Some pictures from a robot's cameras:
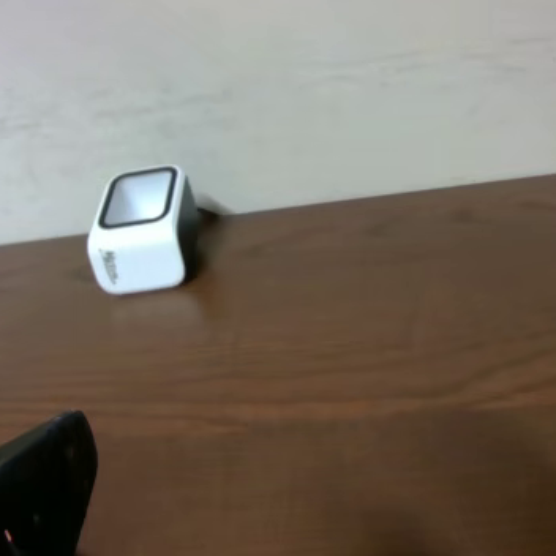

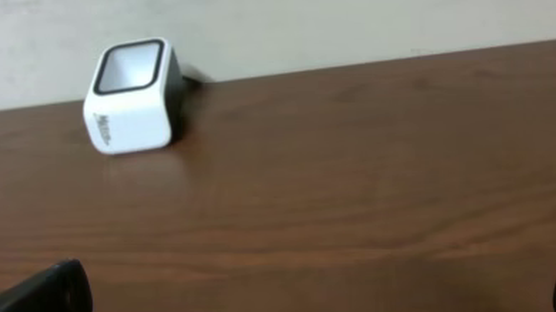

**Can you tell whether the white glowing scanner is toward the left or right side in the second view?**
left

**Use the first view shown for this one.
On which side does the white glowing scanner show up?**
left

